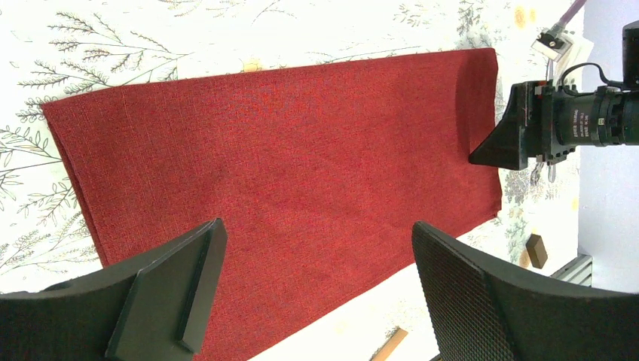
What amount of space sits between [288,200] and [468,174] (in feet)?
0.928

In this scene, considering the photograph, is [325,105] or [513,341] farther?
[325,105]

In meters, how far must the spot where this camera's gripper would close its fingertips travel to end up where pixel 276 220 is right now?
0.152

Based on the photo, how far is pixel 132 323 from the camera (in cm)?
7.7

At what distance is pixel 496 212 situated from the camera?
502mm

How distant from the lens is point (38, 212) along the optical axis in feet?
0.672

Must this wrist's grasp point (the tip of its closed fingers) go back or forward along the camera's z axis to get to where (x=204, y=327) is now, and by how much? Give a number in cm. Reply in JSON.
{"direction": "back", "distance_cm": 2.6}

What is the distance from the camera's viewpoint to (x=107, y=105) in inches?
8.60

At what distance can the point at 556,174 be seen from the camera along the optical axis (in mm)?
613

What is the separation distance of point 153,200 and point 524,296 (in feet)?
0.788

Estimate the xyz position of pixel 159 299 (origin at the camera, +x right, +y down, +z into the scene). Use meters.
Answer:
(-0.045, 0.032, 0.090)

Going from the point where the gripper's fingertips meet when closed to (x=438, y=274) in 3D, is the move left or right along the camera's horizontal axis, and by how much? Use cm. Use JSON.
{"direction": "right", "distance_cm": 4.4}

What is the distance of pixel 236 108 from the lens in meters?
0.268

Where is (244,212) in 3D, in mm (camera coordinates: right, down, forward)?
(-66, 25, 278)

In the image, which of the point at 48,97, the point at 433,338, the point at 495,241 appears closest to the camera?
the point at 48,97

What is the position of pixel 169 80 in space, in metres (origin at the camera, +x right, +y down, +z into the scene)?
(-0.113, -0.078, 0.240)

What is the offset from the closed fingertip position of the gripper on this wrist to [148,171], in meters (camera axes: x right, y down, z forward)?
(-0.124, -0.028, 0.086)

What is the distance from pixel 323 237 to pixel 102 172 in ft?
0.642

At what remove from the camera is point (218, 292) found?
0.272 meters

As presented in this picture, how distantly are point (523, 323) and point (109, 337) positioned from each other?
0.288ft

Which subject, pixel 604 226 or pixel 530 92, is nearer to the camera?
pixel 530 92

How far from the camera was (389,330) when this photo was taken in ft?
1.289

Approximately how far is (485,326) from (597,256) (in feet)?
2.951

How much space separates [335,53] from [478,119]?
0.828ft

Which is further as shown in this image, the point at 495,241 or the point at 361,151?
the point at 495,241

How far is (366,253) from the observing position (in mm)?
360

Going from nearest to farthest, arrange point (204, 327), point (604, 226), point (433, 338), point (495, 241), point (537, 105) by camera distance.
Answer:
1. point (204, 327)
2. point (537, 105)
3. point (433, 338)
4. point (495, 241)
5. point (604, 226)
